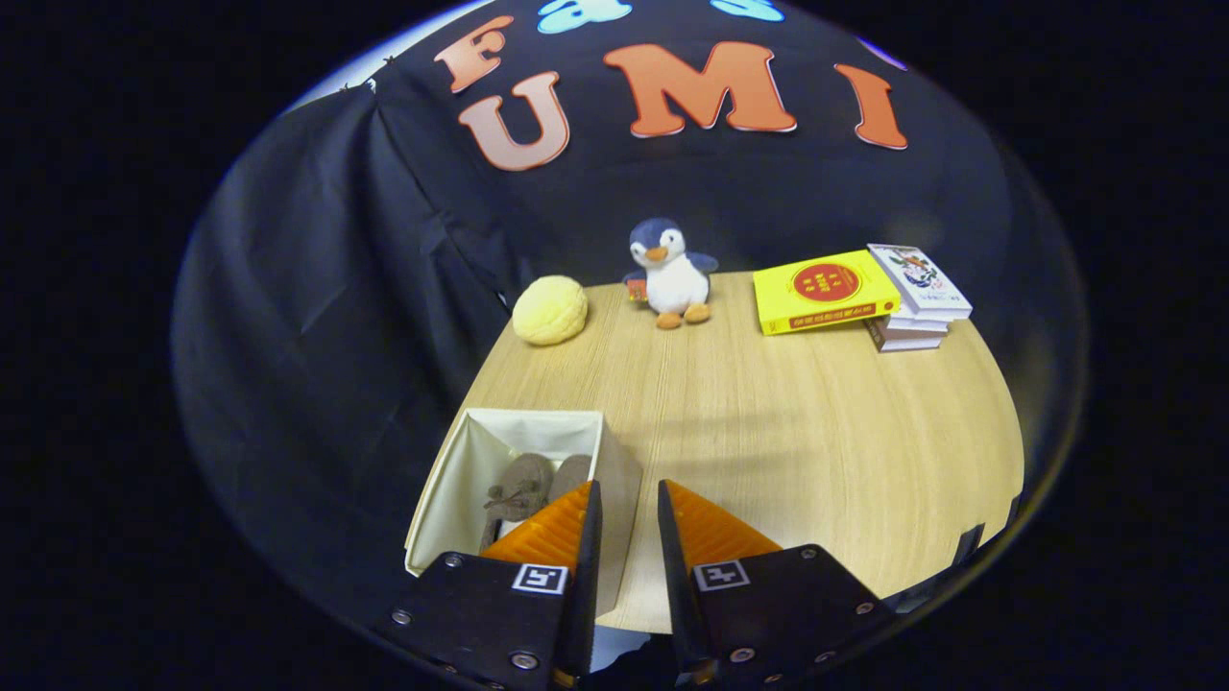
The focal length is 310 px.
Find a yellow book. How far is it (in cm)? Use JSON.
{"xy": [833, 289], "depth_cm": 45.8}
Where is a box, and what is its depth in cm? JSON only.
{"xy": [496, 435], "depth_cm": 38.0}
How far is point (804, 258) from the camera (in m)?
0.646
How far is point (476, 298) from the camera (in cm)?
99.0
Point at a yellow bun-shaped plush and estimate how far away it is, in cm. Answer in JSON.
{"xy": [552, 305], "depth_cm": 59.0}
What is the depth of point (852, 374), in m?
0.411
